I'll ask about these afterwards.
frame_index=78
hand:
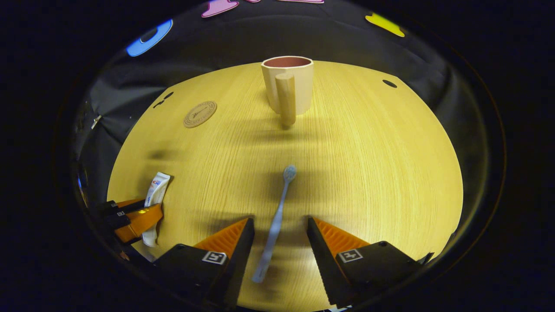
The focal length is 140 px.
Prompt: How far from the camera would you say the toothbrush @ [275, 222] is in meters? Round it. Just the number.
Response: 0.15

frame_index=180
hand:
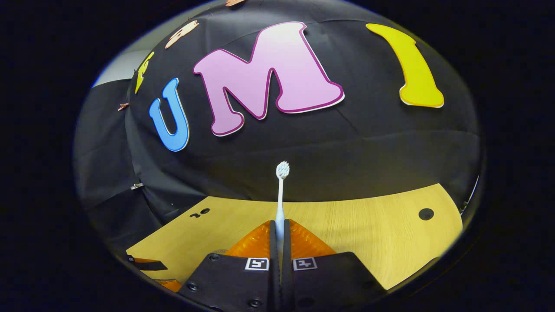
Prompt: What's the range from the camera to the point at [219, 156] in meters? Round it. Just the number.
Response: 0.45

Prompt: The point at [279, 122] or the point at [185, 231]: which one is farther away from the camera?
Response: point at [185, 231]

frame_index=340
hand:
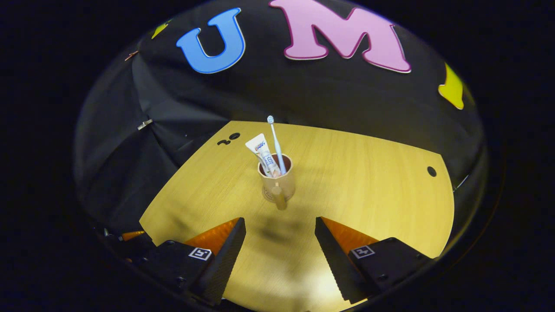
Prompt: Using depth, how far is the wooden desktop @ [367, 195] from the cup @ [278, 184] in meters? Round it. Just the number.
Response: 0.24

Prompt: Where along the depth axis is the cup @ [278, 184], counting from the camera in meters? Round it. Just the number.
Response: 0.29

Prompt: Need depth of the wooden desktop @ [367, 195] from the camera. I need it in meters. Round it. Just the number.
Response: 0.30

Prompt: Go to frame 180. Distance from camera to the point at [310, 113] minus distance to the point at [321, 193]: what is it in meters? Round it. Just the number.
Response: -0.13

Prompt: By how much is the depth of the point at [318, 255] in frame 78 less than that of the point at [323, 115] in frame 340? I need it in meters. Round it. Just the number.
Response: 0.39

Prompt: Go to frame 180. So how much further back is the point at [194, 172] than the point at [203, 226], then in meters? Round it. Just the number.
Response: 0.14

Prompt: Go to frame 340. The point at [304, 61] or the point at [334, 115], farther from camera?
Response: point at [334, 115]

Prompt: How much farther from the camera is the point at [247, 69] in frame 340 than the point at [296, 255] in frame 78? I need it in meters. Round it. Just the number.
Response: 0.24

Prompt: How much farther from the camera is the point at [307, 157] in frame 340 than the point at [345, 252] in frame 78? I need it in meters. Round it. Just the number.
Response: 0.38

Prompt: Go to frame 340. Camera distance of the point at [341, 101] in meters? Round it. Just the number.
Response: 0.38

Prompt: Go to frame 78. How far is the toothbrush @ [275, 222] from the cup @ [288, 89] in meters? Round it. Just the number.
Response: 0.17

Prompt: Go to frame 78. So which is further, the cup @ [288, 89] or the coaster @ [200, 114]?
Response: coaster

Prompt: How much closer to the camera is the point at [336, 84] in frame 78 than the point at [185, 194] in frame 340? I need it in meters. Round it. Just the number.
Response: 0.11

